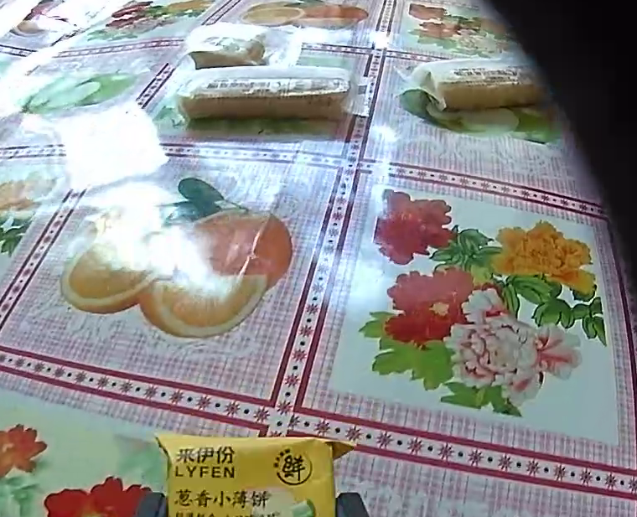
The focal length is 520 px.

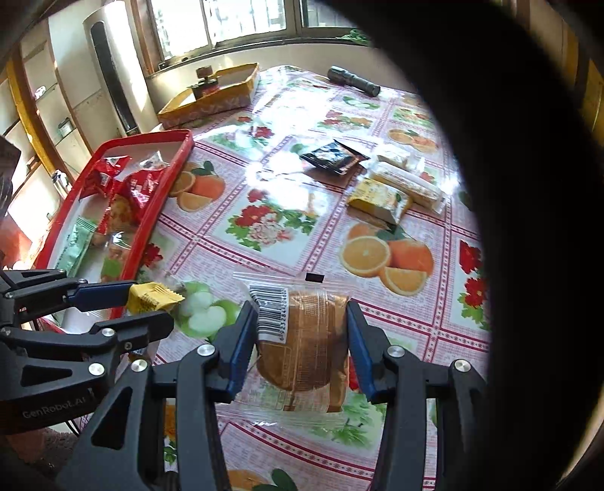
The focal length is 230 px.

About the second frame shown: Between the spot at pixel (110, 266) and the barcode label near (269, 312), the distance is 19.2 centimeters.
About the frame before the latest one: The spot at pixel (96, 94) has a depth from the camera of 28.5 centimeters.
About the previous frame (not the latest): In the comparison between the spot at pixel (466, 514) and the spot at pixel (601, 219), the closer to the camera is the spot at pixel (466, 514).
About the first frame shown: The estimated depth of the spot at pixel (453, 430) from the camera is 14.3 centimeters.
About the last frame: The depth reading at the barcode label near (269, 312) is 9.9 centimeters.
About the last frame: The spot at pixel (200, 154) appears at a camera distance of 28.6 centimeters.
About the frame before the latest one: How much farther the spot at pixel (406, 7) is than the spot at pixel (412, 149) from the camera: 13.4 centimeters.
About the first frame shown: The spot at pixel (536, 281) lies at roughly 18.1 centimeters from the camera.
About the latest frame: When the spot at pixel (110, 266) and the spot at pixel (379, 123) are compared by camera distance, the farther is the spot at pixel (379, 123).
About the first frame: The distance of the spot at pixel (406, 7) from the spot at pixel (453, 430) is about 33.6 centimeters.
